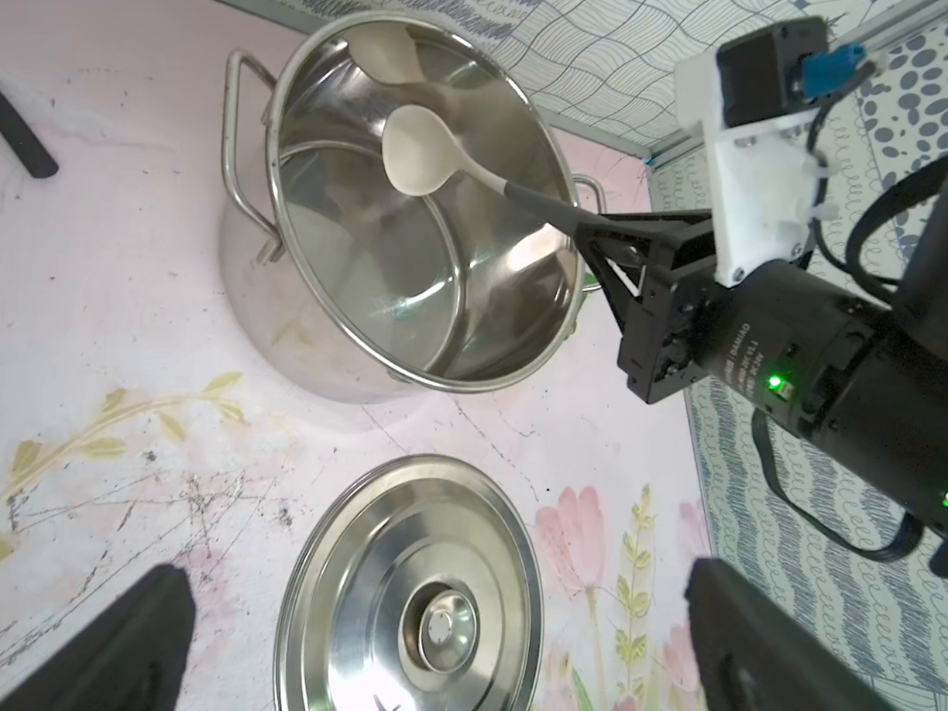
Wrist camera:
The left-right offset of the steel pot at <389, 293> with respect to the end effector is 48mm to the left.
The left-right offset of the spoon at <425, 155> with respect to the end effector is 12mm to the left.
